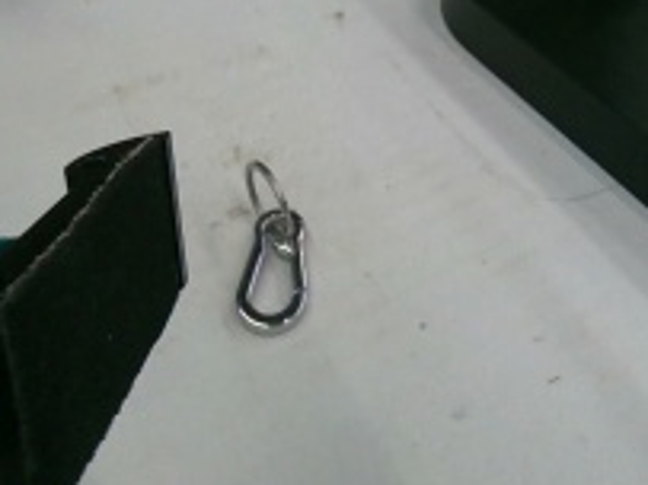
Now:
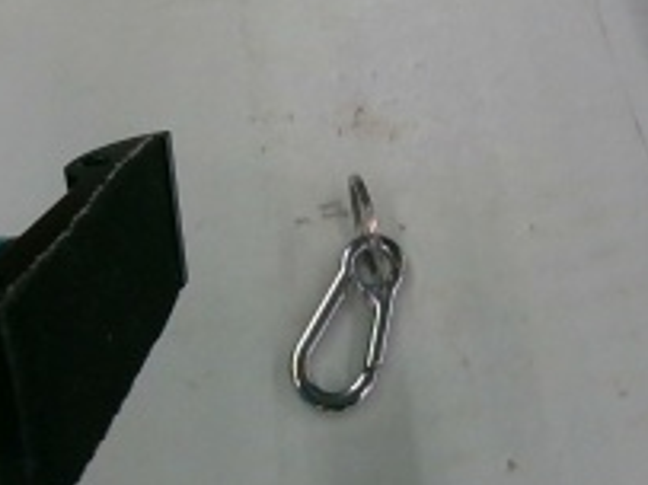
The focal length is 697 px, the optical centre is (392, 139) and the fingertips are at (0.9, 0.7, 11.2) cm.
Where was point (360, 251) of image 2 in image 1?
[267, 223]
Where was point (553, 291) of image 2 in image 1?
[415, 217]
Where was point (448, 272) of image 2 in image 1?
[336, 226]
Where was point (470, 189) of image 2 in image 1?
[335, 175]
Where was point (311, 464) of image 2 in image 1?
[272, 372]
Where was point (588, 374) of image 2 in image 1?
[456, 257]
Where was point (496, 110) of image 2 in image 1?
[338, 126]
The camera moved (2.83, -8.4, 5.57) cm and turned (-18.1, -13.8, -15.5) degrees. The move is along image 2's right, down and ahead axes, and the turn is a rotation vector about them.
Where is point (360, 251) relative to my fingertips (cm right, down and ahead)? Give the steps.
In image 1: (267, 223)
Lens distortion: small
With the camera's turn undone = (267, 223) rotated by (18.1, 13.8, 15.5) degrees = (447, -11)
Disparity in y = -11 - 251 = -262 px
Pixels from centre = -11 - 139 = -150 px
Depth = (focal length * move down - pixels from centre * move ahead) / disparity = (697 * (-8.4) - (-150) * 5.57) / (-262) = (-5854.8 - (-835.5)) / (-262) = -5019.3 / (-262) = 19.2 cm
Right of the camera = (x - centre x) * depth / focal length = (360 - 392) * 19.2 / 697 = -0.9 cm
Down from the camera = (y - centre y) * depth / focal length = (251 - 139) * 19.2 / 697 = 3.1 cm
From the fingertips = (right, down, depth) - fingertips = (-0.9, 3.1, 19.2) - (0.9, 0.7, 11.2) = (-1.8, 2.4, 8.0) cm
Would the fingertips close on that exact spot? no
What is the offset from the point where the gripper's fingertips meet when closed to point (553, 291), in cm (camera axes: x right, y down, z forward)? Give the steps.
In image 1: (415, 217)
Lens distortion: small
With the camera's turn undone = (415, 217) rotated by (18.1, 13.8, 15.5) degrees = (596, 22)
Disparity in y = 22 - 291 = -269 px
Pixels from centre = 22 - 139 = -117 px
Depth = (focal length * move down - pixels from centre * move ahead) / disparity = (697 * (-8.4) - (-117) * 5.57) / (-269) = (-5854.8 - (-651.69)) / (-269) = -5203.11 / (-269) = 19.3 cm
Right of the camera = (x - centre x) * depth / focal length = (553 - 392) * 19.3 / 697 = 4.5 cm
Down from the camera = (y - centre y) * depth / focal length = (291 - 139) * 19.3 / 697 = 4.2 cm
From the fingertips = (right, down, depth) - fingertips = (4.5, 4.2, 19.3) - (0.9, 0.7, 11.2) = (3.6, 3.5, 8.1) cm
Would the fingertips close on that exact spot? no
